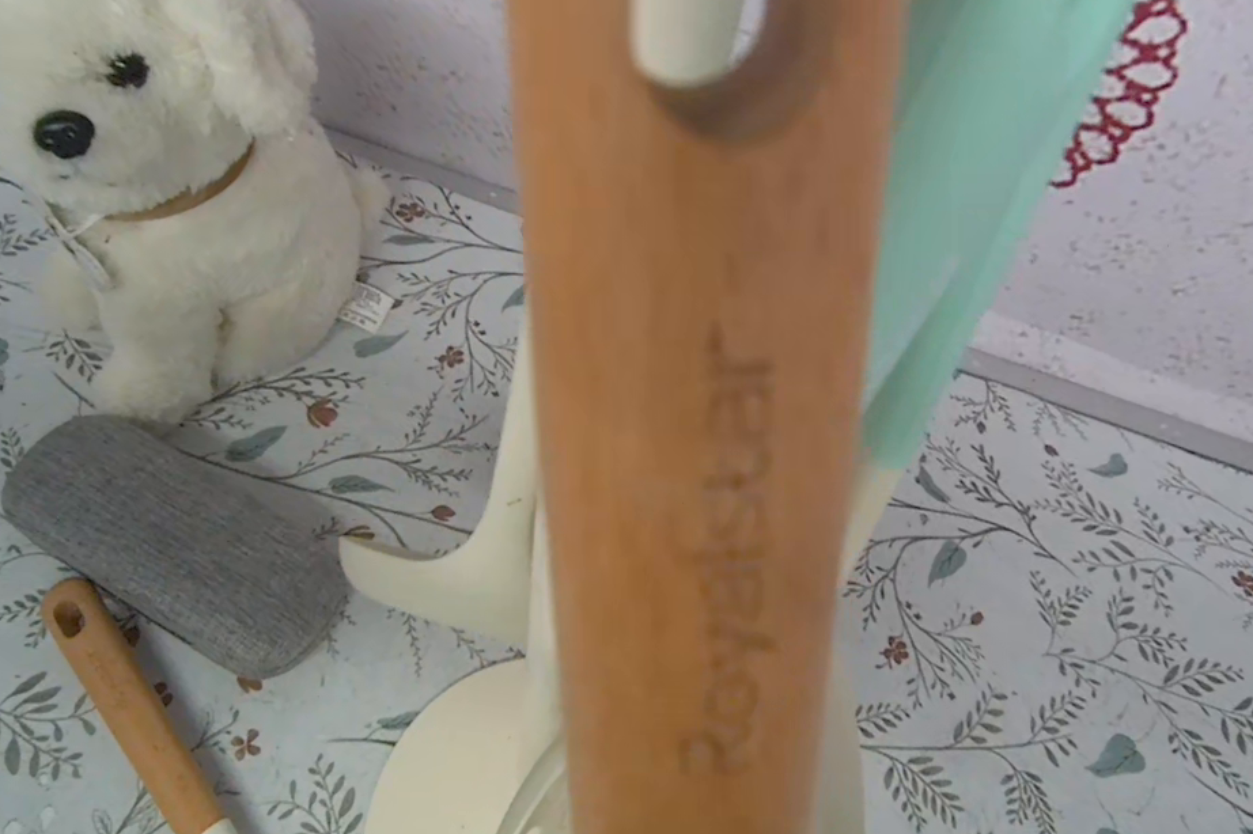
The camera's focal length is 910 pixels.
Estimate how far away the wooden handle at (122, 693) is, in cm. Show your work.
Actual size ≈ 12.1 cm
Opposite edges: (57, 585), (205, 831)
Apparent size = sqrt((205 - 57)^2 + (831 - 585)^2) = 287 px
Distance = focal length * actual size / apparent size = 910 * 12.1 / 287 = 38.4 cm
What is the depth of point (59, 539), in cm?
39.8
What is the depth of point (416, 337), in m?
0.527
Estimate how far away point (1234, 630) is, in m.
0.505
